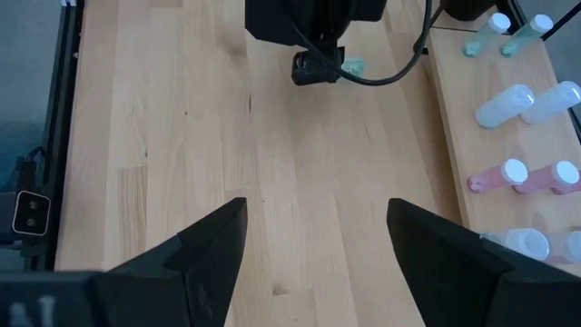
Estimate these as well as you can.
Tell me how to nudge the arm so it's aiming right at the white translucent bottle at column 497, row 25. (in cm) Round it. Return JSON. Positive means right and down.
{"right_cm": 26, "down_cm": -9}

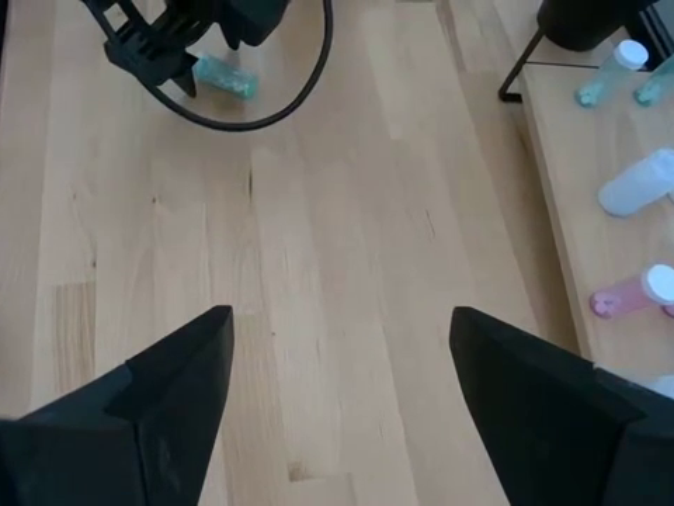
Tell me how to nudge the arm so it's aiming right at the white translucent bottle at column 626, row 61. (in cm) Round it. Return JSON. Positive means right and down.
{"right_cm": 27, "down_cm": -7}

